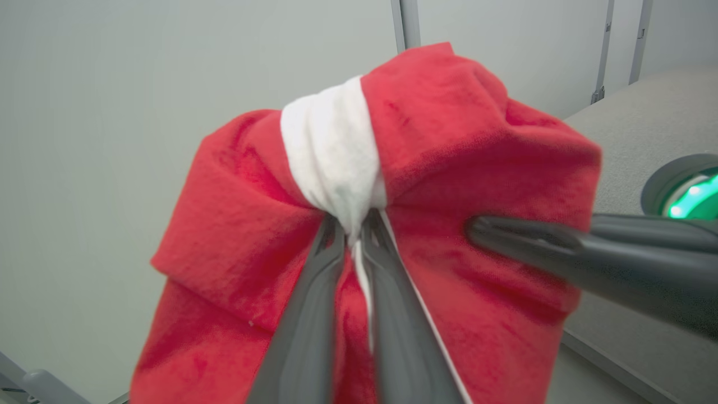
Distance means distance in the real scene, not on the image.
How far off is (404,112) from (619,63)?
1.59 m

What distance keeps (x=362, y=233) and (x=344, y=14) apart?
63.3 cm

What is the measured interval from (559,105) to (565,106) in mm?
63

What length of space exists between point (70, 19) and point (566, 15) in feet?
4.45

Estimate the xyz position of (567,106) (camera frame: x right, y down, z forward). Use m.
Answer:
(0.890, -0.368, 1.138)

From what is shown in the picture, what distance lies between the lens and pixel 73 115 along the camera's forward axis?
409mm

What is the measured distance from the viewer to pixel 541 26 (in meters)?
0.90

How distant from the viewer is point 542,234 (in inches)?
2.93

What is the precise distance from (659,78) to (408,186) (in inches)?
45.95

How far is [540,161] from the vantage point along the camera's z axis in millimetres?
76

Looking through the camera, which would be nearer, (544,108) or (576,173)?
(576,173)

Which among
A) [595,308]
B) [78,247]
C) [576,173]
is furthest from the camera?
[78,247]

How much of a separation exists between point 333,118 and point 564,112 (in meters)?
1.40

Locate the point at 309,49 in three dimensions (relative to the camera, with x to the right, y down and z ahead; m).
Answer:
(-0.103, -0.299, 0.566)

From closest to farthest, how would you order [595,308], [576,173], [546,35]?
1. [576,173]
2. [595,308]
3. [546,35]

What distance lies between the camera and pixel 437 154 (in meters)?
0.07

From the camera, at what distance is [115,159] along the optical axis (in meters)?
0.46

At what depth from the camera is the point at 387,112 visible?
8.7 cm

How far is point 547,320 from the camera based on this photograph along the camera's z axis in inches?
3.28

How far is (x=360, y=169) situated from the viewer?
0.09m

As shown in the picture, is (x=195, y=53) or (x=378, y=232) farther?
(x=195, y=53)

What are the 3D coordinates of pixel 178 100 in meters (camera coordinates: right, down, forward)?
(-0.321, -0.164, 0.477)

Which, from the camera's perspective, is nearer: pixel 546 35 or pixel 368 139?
pixel 368 139
